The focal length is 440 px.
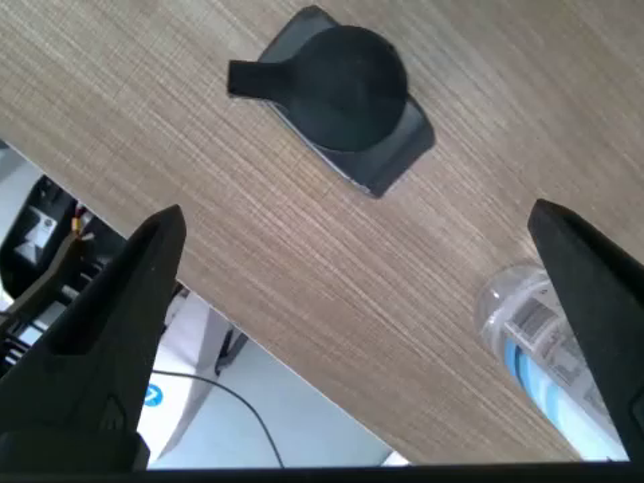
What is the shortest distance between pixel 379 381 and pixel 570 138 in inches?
7.34

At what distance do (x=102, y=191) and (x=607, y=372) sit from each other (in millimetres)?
257

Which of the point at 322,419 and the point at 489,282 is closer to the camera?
the point at 489,282

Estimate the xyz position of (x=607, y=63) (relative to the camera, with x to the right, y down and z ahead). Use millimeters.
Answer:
(162, -101, 247)

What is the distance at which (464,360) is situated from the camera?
27.7 centimetres

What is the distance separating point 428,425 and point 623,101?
229mm

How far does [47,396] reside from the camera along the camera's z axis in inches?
2.62

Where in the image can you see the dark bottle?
[336,99]

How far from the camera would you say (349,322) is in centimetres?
27.2

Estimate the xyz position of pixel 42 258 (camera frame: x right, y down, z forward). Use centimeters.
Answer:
(-49.4, 3.0, 76.8)

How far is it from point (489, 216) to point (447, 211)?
0.025m

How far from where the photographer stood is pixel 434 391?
0.921ft

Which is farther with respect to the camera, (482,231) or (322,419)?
(322,419)

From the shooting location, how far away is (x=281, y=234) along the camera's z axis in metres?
0.262

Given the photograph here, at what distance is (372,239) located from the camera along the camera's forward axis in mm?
263

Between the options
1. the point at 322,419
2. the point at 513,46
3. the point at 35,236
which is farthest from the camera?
the point at 322,419

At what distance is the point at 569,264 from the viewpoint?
10.2cm

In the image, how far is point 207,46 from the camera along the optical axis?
0.795ft
